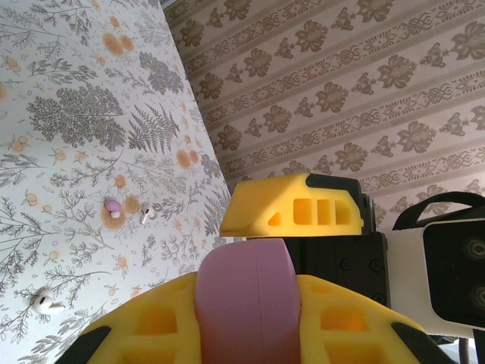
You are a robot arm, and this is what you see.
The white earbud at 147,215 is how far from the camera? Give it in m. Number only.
0.469
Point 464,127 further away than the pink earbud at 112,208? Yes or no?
yes
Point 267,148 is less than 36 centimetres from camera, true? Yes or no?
no
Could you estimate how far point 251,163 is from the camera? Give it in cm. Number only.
76.5
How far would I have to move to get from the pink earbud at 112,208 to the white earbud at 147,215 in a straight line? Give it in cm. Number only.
6.6
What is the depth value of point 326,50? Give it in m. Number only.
0.641
